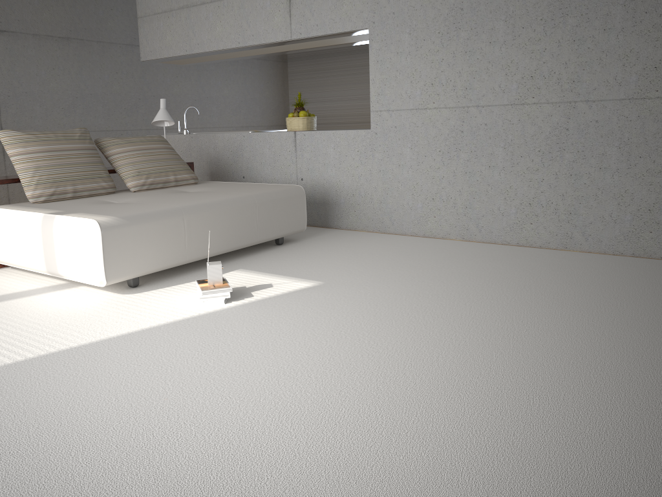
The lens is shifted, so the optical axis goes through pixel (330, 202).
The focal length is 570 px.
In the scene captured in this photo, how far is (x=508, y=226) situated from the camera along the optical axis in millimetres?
4887

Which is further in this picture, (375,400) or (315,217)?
(315,217)

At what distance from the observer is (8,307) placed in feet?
11.8

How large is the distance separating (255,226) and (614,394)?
124 inches

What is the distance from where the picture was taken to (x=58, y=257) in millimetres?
3896

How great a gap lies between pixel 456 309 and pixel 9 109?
617 centimetres

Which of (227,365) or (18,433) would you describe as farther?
(227,365)

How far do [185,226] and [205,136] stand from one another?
2.92 metres

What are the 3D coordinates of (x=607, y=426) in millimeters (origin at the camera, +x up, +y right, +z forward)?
(-775, 960, 1986)

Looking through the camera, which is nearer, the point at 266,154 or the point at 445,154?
the point at 445,154

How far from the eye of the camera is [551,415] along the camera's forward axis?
6.80 ft

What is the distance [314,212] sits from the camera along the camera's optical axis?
239 inches

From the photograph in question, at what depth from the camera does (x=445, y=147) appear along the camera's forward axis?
5.12m

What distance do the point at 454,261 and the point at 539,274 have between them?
669 mm

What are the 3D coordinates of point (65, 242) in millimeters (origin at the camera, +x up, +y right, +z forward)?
(-264, -1772, 3815)

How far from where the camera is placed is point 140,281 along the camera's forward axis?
4.11m

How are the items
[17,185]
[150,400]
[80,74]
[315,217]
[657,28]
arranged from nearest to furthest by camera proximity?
[150,400] < [657,28] < [315,217] < [17,185] < [80,74]

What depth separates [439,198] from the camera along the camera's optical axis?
522cm

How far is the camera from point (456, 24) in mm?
4926

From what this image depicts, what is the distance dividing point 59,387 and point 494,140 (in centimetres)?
376

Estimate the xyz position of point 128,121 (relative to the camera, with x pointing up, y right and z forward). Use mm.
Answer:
(1174, -2951, 8320)

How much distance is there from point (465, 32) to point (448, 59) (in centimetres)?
26

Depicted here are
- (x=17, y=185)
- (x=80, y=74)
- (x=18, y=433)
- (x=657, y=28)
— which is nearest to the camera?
(x=18, y=433)
